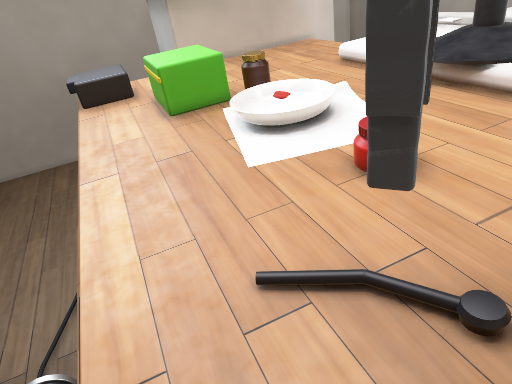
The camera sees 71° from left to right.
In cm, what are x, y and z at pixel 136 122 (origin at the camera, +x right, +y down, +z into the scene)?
(-34.3, -20.0, 103.7)

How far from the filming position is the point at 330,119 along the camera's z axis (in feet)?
2.73

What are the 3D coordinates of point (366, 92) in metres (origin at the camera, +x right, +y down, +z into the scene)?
(0.052, -0.047, 0.170)

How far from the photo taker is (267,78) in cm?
104.7

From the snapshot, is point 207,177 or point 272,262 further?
point 207,177

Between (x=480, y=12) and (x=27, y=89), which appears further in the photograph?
(x=27, y=89)

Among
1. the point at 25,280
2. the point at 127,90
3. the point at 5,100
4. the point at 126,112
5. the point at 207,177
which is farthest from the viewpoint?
the point at 5,100

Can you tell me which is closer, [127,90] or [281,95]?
[281,95]

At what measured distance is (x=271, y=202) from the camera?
1.868 feet

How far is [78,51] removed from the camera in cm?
259.0

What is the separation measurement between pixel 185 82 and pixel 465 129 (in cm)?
69.8

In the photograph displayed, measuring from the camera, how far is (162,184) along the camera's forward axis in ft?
2.23

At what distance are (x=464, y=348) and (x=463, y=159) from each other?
1.214ft

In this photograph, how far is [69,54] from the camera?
257.6 centimetres

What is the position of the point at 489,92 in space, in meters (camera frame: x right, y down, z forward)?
(0.536, -0.228, 0.830)

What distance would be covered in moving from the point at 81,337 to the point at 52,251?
1.70 m

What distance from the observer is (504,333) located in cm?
32.6

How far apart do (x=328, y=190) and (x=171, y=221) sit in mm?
253

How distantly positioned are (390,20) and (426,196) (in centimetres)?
42.4

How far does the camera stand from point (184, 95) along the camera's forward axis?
101.6 cm

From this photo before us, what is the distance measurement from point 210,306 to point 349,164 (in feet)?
1.19

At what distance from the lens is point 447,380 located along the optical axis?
298 millimetres

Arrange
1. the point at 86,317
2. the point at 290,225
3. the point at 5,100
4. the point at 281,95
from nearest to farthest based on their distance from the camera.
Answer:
the point at 86,317
the point at 290,225
the point at 281,95
the point at 5,100
